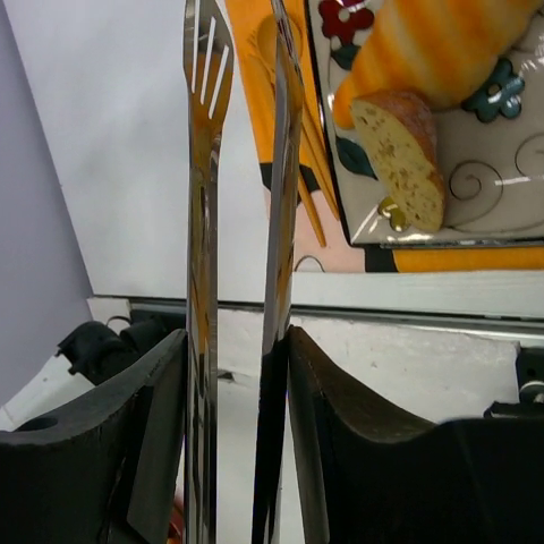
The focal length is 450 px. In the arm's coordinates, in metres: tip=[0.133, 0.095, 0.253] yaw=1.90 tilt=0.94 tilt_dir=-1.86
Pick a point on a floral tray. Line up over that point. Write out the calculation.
Floral tray: pixel (526, 152)
Where the gripper would land: (501, 217)
Gap right in the picture ~ 0.006 m
Gap up in the picture ~ 0.040 m
Picture right, in the arm's axes = (cos(yaw), sin(yaw)) = (cos(1.90), sin(1.90)) = (-0.323, 0.946)
Picture up, in the arm's axes = (-sin(yaw), cos(yaw)) = (-0.946, -0.323)
Move = gap right * picture right + gap up * picture up = 0.006 * (-0.323, 0.946) + 0.040 * (-0.946, -0.323) = (-0.040, -0.007) m
Goal = tip + move = (0.133, 0.095) + (-0.040, -0.007) = (0.093, 0.088) m
Distance to move = sqrt((-0.040)**2 + (-0.007)**2) = 0.041 m
Lined up before moving (within 0.02 m)? 0.041 >= 0.02, so no
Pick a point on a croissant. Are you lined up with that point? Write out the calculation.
Croissant: pixel (430, 48)
Where the gripper would land: (501, 217)
Gap right in the picture ~ -0.037 m
Gap up in the picture ~ 0.097 m
Picture right, in the arm's axes = (cos(yaw), sin(yaw)) = (cos(1.90), sin(1.90)) = (-0.323, 0.946)
Picture up, in the arm's axes = (-sin(yaw), cos(yaw)) = (-0.946, -0.323)
Move = gap right * picture right + gap up * picture up = -0.037 * (-0.323, 0.946) + 0.097 * (-0.946, -0.323) = (-0.080, -0.066) m
Goal = tip + move = (0.133, 0.095) + (-0.080, -0.066) = (0.053, 0.029) m
Distance to move = sqrt((-0.080)**2 + (-0.066)**2) = 0.104 m
Lined up (within 0.02 m)? 0.104 >= 0.02, so no
